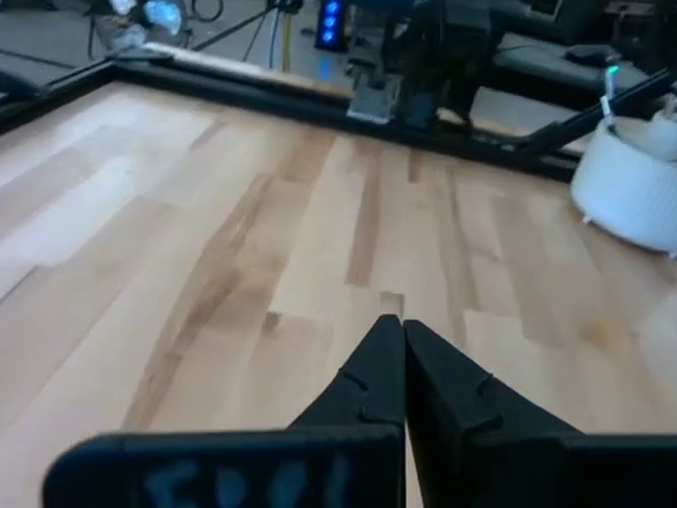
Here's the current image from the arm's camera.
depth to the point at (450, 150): 53.9 cm
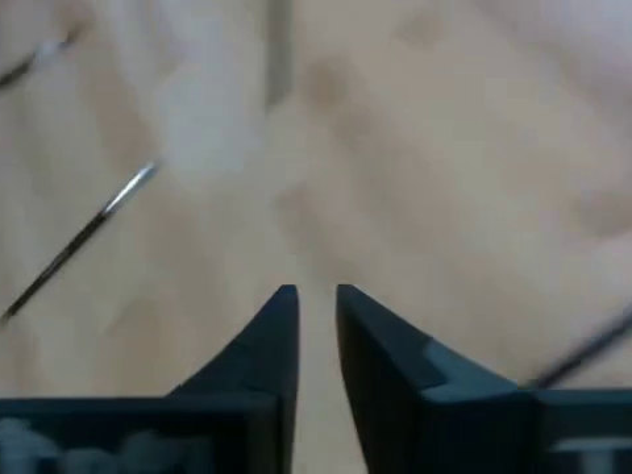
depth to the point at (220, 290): 23.6 cm
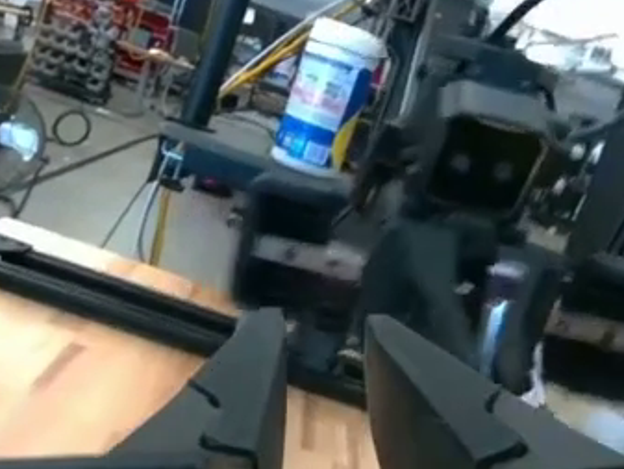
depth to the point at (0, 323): 50.6 cm
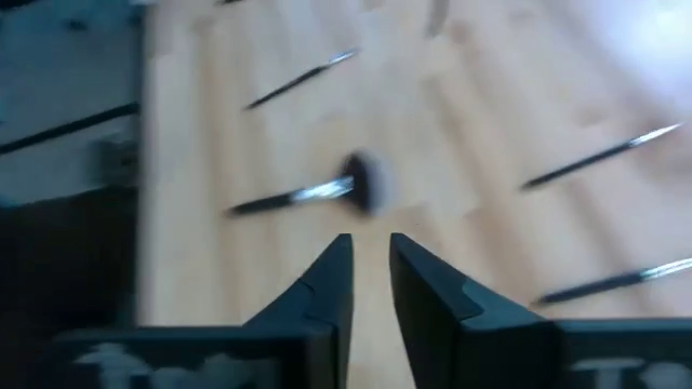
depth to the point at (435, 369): 7.1 cm
